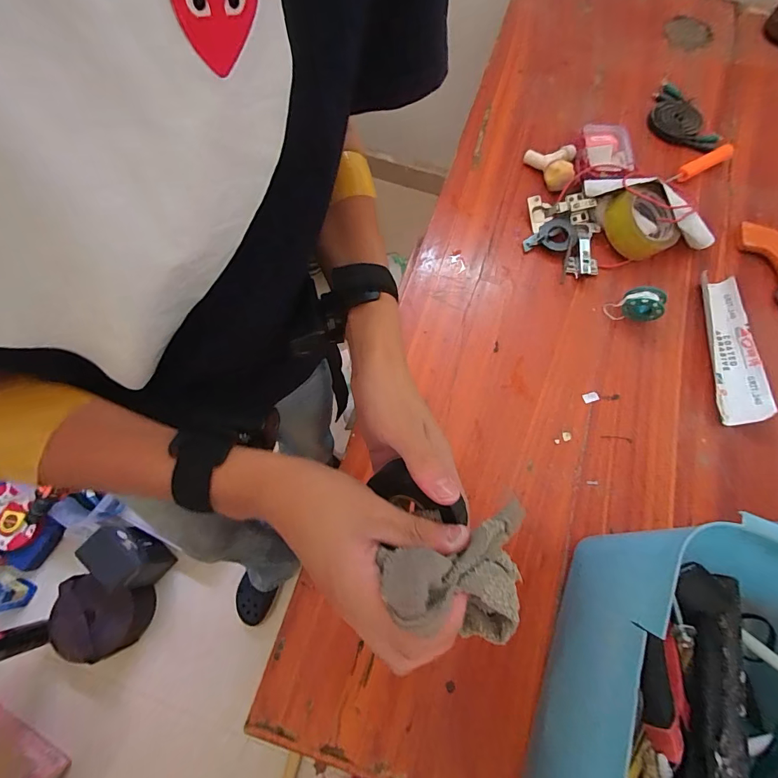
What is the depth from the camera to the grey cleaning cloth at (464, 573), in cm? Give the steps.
Edges: (380, 574), (520, 574)
Real span across the line of sight: about 8.0 cm
Span in pixels = 520 - 380 = 140 px
Focal length: about 410 px
Distance from the camera = focal length * real span / span in pixels = 410 * 8.0 / 140 = 23.4 cm
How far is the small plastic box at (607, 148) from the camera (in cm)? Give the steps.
Edges: (581, 153), (633, 153)
Real span across the line of sight: about 9.1 cm
Span in pixels = 633 - 581 = 52 px
Distance from the camera = focal length * real span / span in pixels = 410 * 9.1 / 52 = 71.8 cm
